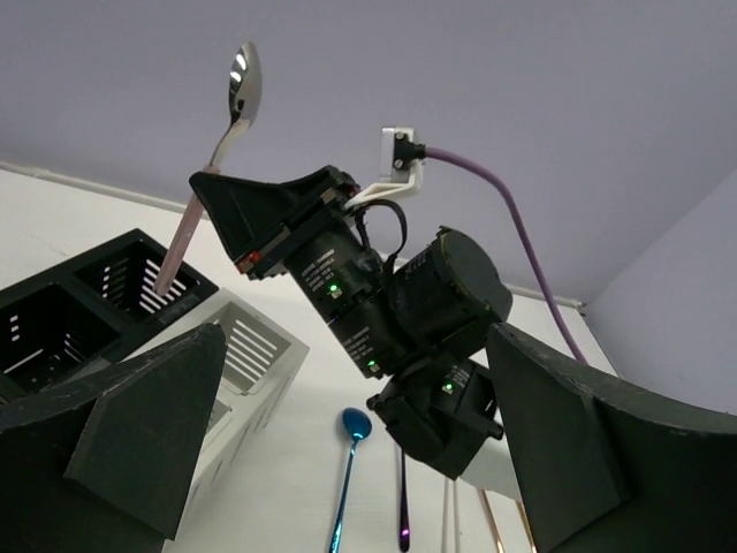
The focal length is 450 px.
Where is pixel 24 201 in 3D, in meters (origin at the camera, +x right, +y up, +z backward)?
(-0.451, 0.107, -0.579)

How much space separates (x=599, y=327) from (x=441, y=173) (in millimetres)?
579

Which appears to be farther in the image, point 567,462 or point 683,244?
point 683,244

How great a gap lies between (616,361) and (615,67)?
611mm

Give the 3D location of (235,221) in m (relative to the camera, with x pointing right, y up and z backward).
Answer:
(-0.100, 0.045, -0.329)

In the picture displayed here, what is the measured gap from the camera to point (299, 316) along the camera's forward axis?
644 mm

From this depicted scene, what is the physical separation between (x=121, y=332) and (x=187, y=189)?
15.64 inches

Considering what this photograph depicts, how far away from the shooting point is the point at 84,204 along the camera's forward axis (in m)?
0.620

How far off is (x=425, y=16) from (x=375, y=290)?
1.449 feet

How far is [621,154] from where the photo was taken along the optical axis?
77.7cm

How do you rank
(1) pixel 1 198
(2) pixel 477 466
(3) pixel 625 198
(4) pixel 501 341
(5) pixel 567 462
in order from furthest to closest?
(3) pixel 625 198, (1) pixel 1 198, (2) pixel 477 466, (4) pixel 501 341, (5) pixel 567 462

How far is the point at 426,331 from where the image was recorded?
0.289 metres

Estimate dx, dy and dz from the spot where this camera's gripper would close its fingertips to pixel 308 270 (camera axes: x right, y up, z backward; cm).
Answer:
(-3.8, 2.5, -16.4)

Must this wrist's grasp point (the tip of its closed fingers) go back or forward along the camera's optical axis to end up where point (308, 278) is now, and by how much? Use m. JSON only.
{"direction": "forward", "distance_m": 0.166}

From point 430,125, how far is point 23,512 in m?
0.693

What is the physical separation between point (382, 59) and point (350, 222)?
1.256 feet

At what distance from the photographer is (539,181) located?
0.793 metres

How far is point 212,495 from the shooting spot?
0.430 metres

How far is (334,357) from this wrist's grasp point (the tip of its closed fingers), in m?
0.477

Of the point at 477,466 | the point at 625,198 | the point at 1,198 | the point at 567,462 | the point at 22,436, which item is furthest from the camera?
the point at 625,198

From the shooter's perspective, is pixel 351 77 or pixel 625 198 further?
pixel 625 198

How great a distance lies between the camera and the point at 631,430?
6.7 cm

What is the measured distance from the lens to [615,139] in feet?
2.473

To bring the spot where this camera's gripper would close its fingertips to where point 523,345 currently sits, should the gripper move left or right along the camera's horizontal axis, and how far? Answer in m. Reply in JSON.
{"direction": "right", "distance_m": 0.046}

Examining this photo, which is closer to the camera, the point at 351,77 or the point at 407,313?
the point at 407,313

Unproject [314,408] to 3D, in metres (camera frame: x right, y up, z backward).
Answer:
(-0.069, -0.152, -0.547)

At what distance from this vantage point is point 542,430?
0.102m
